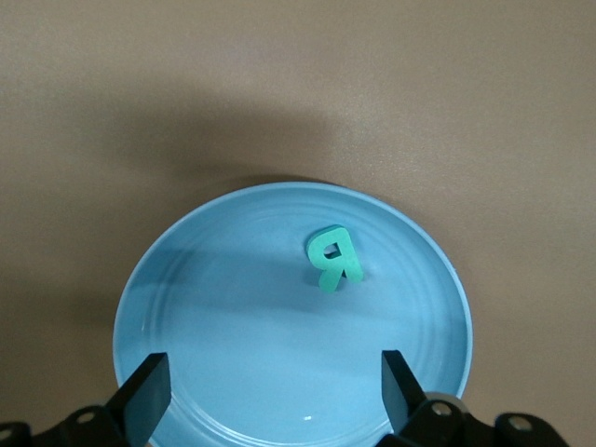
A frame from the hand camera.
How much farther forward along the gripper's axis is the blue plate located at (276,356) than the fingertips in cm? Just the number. 5.2
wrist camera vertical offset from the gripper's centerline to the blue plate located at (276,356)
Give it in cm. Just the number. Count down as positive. 2.6
